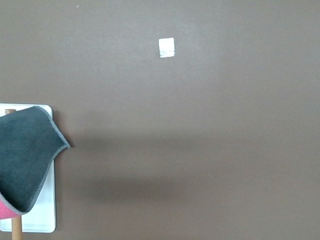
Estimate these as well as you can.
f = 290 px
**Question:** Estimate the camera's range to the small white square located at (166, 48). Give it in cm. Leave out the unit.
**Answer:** 49.6

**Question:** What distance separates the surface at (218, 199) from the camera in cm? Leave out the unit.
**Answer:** 53.8

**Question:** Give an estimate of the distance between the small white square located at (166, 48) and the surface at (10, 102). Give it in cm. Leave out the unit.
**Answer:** 28.5

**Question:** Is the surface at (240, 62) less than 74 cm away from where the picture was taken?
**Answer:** yes

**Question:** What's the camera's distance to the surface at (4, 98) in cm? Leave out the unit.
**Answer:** 48.4

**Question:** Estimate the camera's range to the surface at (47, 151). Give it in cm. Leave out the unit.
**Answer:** 45.6

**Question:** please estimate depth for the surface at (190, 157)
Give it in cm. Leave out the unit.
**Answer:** 52.3

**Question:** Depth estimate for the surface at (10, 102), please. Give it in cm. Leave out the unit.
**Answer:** 48.5

